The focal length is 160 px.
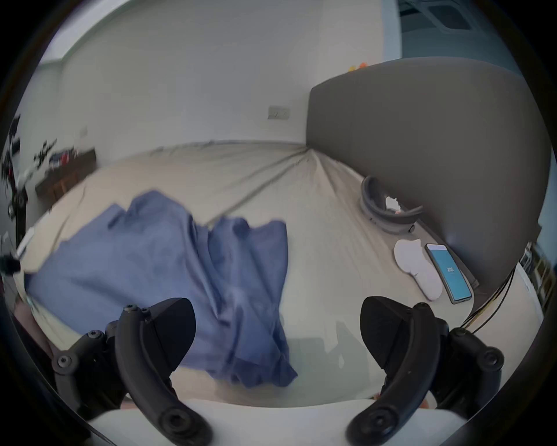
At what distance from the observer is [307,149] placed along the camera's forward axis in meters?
1.08

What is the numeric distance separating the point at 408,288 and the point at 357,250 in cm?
11.9

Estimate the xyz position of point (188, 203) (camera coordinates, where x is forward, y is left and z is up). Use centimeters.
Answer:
(42.3, 25.6, 5.7)

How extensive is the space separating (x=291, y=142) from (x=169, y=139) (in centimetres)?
107.8

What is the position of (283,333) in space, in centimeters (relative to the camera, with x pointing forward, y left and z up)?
(16.5, -0.6, -12.9)

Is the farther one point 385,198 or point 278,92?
point 278,92

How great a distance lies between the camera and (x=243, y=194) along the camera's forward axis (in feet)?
1.51

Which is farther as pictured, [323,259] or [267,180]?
[267,180]

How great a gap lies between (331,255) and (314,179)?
37.3 cm

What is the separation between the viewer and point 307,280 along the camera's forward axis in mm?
235

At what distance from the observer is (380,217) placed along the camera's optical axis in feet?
1.11

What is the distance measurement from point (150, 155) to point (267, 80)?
121.1 cm

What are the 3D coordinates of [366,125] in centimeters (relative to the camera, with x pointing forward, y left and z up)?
(50.6, -34.1, 37.8)

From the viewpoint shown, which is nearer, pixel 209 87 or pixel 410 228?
pixel 410 228

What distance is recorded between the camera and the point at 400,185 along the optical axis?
407mm

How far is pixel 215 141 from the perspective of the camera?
3.965 feet

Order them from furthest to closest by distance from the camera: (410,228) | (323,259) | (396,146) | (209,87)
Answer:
(209,87), (396,146), (410,228), (323,259)

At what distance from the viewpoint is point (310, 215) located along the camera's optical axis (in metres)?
0.38

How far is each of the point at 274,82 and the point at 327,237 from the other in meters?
1.33

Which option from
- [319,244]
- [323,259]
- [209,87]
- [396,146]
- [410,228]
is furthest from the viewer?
[209,87]

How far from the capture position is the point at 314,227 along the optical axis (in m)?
0.34

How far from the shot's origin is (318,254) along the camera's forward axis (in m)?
0.28

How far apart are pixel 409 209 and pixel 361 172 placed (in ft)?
0.93
